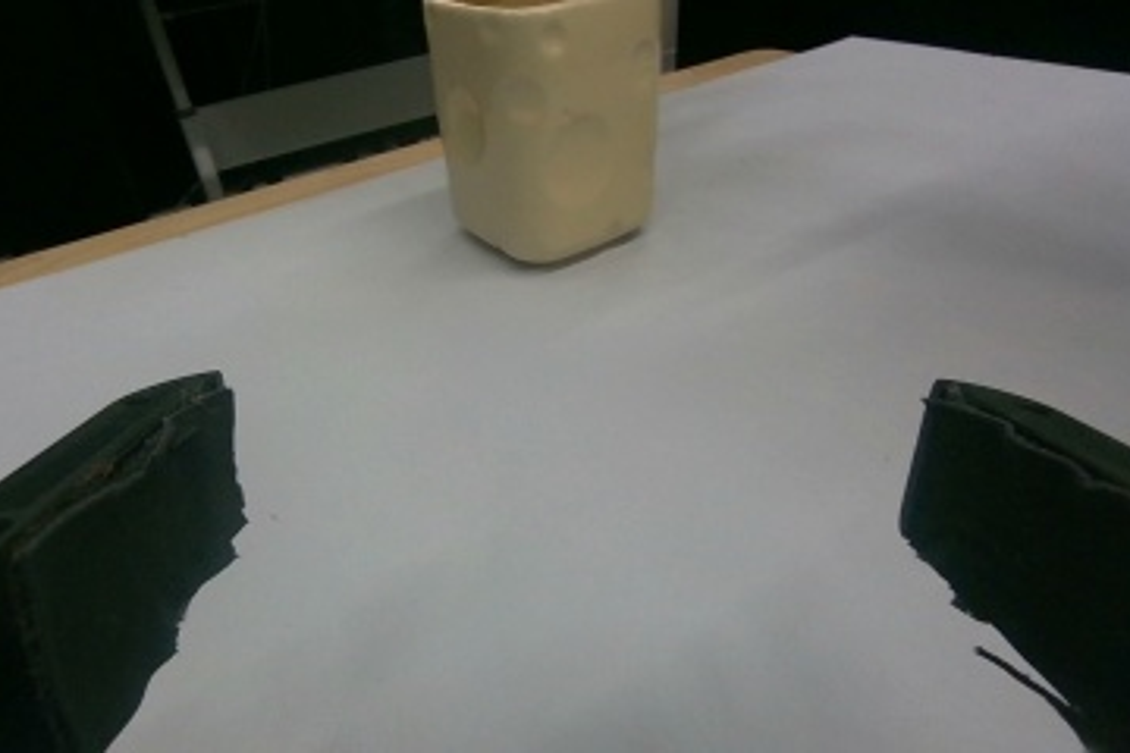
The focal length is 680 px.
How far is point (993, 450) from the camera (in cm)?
7.7
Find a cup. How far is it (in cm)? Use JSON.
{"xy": [544, 64], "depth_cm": 26.2}
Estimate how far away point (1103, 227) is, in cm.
31.1
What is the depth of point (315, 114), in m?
1.67
